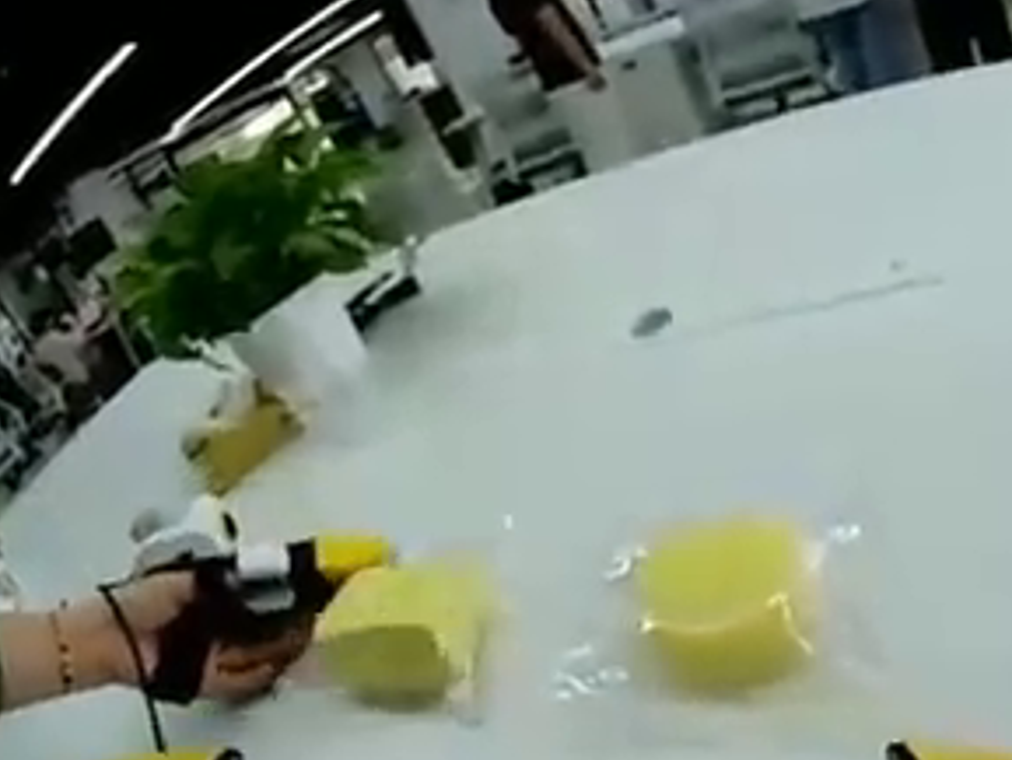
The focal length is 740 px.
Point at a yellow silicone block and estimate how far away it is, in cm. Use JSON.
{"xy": [723, 586], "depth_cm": 31.1}
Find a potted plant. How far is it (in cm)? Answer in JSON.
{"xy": [243, 250], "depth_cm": 69.9}
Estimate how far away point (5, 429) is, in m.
4.445
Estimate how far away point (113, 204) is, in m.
4.699
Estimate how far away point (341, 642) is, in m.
0.397
